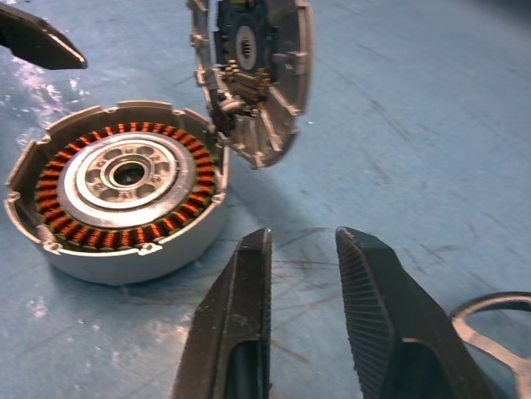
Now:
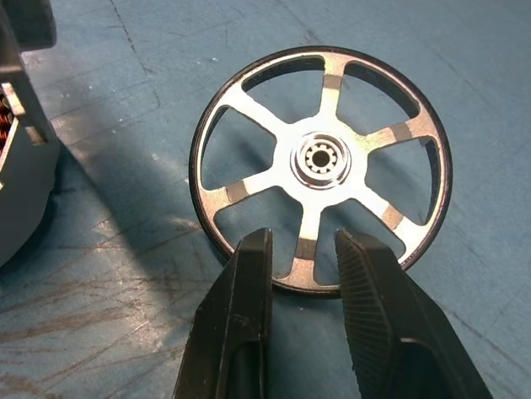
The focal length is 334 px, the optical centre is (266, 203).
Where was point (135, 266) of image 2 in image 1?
[279, 253]
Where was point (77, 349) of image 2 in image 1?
hidden
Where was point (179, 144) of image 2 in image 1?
[295, 178]
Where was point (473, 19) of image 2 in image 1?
[499, 87]
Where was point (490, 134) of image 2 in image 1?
[522, 171]
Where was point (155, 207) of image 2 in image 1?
[286, 217]
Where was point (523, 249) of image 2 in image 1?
out of view
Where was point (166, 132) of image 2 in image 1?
[285, 170]
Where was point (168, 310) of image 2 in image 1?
[305, 280]
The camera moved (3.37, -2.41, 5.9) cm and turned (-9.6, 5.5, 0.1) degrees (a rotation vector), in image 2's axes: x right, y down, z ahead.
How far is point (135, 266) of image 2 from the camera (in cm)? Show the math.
Match in image 1: (279, 253)
Lens distortion: small
With the camera's turn undone = (279, 253) rotated by (9.6, -5.5, -0.1) degrees = (247, 197)
Shift in x = 247 − 135 = 112 px
Pixels from centre = 247 − 266 = -19 px
Depth = (focal length × move right − pixels from centre × move ahead) ÷ shift = (334 × 3.37 − (-19) × 5.9) ÷ 112 = (1125.58 − (-112.1)) ÷ 112 = 1237.68 ÷ 112 = 11.1 cm
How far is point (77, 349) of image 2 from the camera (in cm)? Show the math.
Match in image 1: hidden, so can't triangulate
Depth ≈ 9.6 cm
